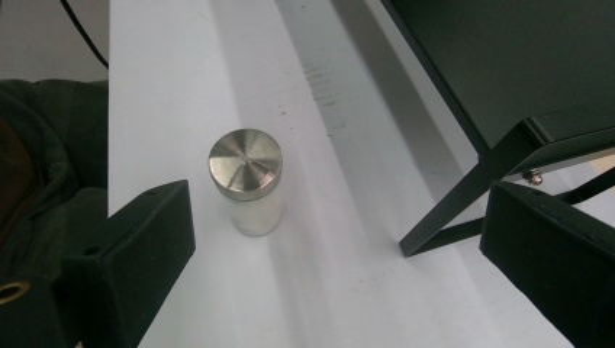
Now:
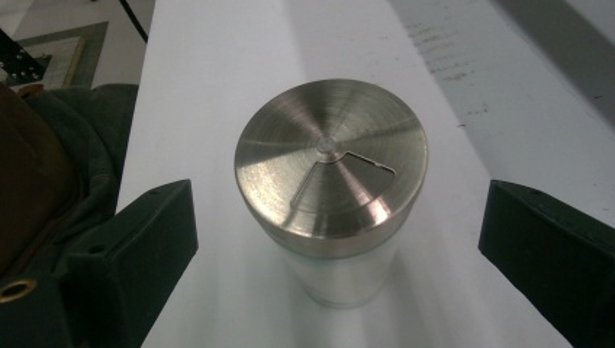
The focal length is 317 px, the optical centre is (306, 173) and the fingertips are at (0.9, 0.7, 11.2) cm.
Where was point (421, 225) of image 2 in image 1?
[299, 191]
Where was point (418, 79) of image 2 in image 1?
[307, 103]
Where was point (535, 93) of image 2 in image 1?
[372, 117]
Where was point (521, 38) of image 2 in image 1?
[370, 79]
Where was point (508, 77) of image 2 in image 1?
[358, 105]
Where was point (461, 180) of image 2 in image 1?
[325, 168]
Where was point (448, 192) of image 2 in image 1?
[318, 175]
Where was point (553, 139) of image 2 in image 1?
[377, 146]
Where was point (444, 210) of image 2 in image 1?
[316, 185]
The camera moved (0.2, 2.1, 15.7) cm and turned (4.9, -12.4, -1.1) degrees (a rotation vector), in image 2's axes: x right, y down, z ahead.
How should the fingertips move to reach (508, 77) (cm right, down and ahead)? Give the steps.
Same point in image 1: (358, 105)
Lens distortion: small
Without the rotation = (358, 105) rotated by (-4.9, 12.4, 1.1) degrees = (432, 131)
Shift in x = 432 - 508 = -76 px
Pixels from centre = 432 - 306 = 126 px
Depth = (focal length × move right - pixels from centre × move ahead) / shift = (317 × 0.2 - 126 × 15.7) / (-76) = (63.4 - 1978.2) / (-76) = -1914.8 / (-76) = 25.2 cm
Right of the camera ≈ 16.2 cm
Down from the camera ≈ -7.8 cm
Offset = (right, down, depth) - fingertips = (16.2, -7.8, 25.2) - (0.9, 0.7, 11.2) = (15.3, -8.5, 14.0) cm
If I closed now, would that point be between the fingertips? no
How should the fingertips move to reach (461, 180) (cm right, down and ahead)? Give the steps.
Same point in image 1: (325, 168)
Lens distortion: small
Without the rotation = (325, 168) rotated by (-4.9, 12.4, 1.1) degrees = (396, 197)
Shift in x = 396 - 461 = -65 px
Pixels from centre = 396 - 306 = 90 px
Depth = (focal length × move right - pixels from centre × move ahead) / shift = (317 × 0.2 - 90 × 15.7) / (-65) = (63.4 - 1413) / (-65) = -1349.6 / (-65) = 20.8 cm
Right of the camera = (x - centre x) × depth / focal length = (461 - 306) × 20.8 / 317 = 10.2 cm
Down from the camera = (y - centre y) × depth / focal length = (180 - 173) × 20.8 / 317 = 0.5 cm
Offset = (right, down, depth) - fingertips = (10.2, 0.5, 20.8) - (0.9, 0.7, 11.2) = (9.3, -0.2, 9.6) cm
If I closed now, would that point be between the fingertips? no
